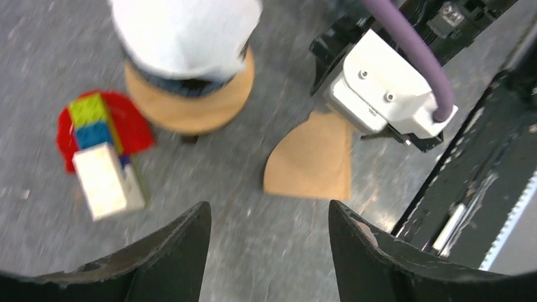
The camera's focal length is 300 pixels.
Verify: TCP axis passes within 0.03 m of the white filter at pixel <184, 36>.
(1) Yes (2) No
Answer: (2)
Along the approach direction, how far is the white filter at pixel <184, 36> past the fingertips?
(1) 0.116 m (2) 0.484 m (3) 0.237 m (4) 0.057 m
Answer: (1)
